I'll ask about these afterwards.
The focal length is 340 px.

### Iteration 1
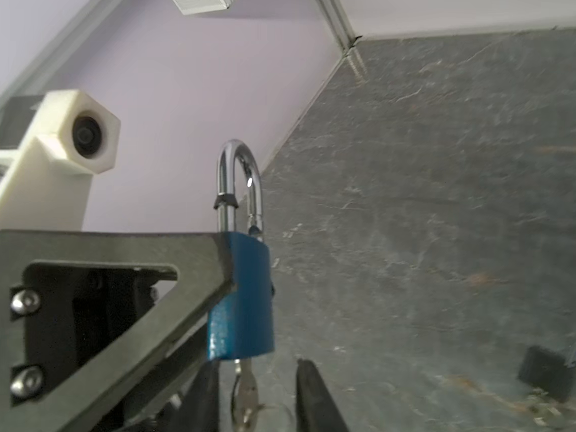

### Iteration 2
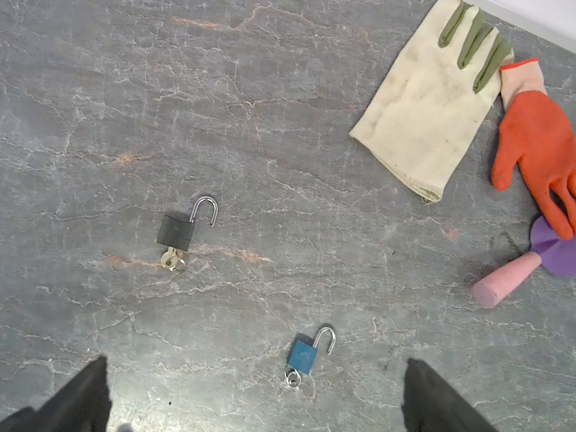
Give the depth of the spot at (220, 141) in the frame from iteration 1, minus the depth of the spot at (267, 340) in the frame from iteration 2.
11.4 inches.
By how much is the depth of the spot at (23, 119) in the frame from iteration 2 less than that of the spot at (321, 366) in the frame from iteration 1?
4.1 inches.
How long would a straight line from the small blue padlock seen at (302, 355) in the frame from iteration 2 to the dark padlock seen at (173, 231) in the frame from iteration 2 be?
Around 6.9 inches.
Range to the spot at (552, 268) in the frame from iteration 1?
Around 14.3 inches.
